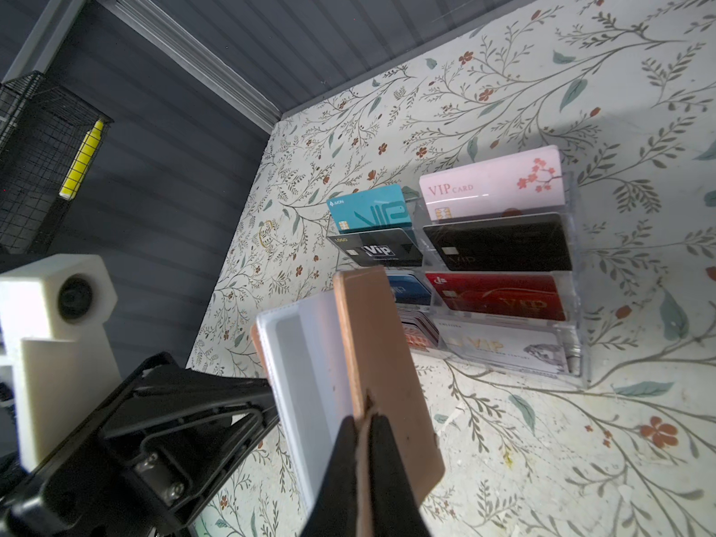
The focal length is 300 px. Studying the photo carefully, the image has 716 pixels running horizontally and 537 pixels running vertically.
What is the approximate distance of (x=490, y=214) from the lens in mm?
195

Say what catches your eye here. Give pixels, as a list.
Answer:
- clear acrylic tiered rack [574,354]

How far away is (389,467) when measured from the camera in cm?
7.1

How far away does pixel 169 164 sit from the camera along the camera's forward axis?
0.64 meters

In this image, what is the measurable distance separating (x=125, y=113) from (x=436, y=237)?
0.67 meters

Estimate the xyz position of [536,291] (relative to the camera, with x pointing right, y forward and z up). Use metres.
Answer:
(0.114, 0.189, -0.014)

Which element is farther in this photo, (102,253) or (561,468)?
(102,253)

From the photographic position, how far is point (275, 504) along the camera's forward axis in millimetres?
363

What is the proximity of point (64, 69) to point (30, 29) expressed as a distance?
56 mm

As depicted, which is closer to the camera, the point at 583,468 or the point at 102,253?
the point at 583,468

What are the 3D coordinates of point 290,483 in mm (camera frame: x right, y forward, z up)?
(-78, 357, -233)

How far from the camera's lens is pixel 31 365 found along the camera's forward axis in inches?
5.29

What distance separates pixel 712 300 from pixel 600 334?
0.196ft

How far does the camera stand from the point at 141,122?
0.60 m

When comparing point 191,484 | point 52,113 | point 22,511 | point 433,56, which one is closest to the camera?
point 22,511

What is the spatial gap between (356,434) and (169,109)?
0.76 metres

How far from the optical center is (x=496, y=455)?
228 mm

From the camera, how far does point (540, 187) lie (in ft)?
0.55
